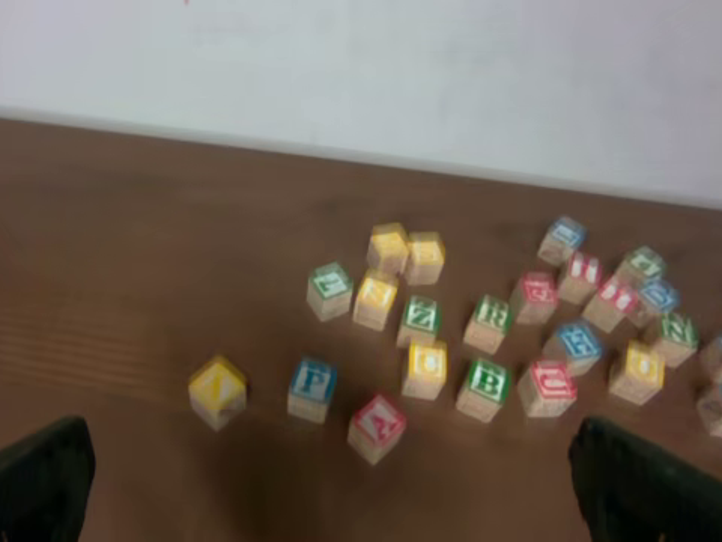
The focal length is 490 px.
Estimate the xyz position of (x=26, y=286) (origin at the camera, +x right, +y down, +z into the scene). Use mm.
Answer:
(-302, 14, 418)

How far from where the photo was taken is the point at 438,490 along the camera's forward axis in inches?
13.93

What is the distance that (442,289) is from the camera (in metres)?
0.49

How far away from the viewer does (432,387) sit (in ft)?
1.28

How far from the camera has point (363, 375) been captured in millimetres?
408

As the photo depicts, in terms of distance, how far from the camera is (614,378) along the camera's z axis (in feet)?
1.41

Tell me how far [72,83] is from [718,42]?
69.8 cm

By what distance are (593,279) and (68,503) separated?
19.11 inches

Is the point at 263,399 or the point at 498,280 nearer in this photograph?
the point at 263,399

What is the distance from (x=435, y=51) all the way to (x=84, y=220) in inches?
15.95

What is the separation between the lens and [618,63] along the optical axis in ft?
1.71

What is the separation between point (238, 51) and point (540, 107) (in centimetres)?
34.1

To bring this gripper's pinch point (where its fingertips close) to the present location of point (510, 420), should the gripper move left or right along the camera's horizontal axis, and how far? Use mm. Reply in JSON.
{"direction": "right", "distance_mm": 127}

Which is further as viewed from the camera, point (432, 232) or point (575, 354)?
point (432, 232)

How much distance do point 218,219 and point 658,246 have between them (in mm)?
498

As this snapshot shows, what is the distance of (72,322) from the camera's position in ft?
1.31

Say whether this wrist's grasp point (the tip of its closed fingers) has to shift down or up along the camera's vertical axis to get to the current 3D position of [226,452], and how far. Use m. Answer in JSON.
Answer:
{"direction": "down", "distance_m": 0.098}

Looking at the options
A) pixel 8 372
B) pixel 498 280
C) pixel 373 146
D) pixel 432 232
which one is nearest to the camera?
pixel 8 372

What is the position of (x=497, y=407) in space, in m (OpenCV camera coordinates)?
(0.102, 0.103, 0.377)

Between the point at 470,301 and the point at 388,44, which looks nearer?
the point at 470,301

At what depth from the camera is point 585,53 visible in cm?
51.6

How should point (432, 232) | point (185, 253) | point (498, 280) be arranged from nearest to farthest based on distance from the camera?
point (185, 253)
point (498, 280)
point (432, 232)

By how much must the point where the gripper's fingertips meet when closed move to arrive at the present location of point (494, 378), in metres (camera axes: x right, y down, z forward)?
(0.111, 0.050, 0.295)

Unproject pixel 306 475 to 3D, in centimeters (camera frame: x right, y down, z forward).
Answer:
(-4.0, 14.6, 34.6)

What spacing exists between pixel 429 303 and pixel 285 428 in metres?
0.16

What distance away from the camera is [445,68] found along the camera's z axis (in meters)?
0.53

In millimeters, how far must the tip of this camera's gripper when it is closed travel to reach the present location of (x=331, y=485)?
276
